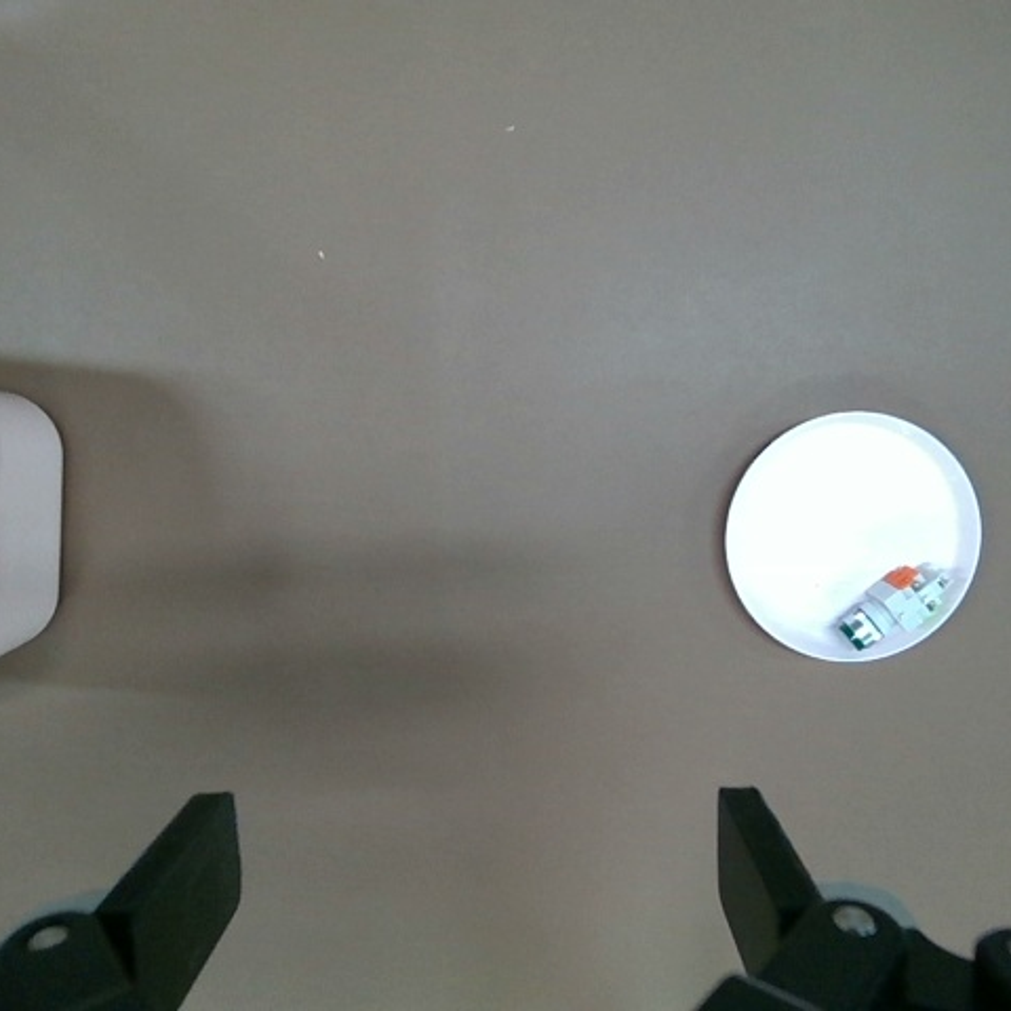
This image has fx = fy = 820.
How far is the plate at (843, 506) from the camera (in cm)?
59.5
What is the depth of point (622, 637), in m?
0.626
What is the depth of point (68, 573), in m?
0.642
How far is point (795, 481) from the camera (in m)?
0.603
